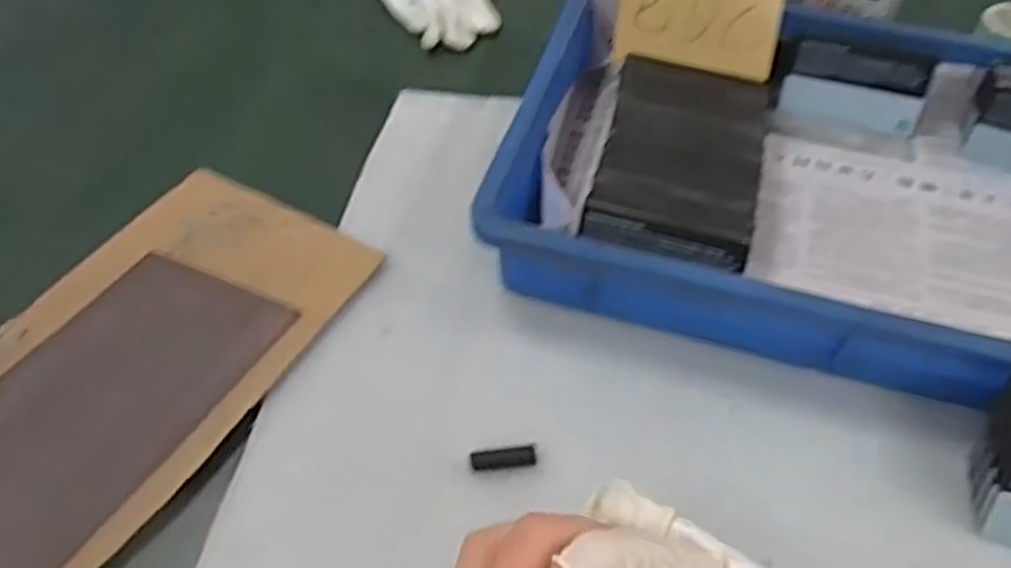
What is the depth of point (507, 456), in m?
0.373
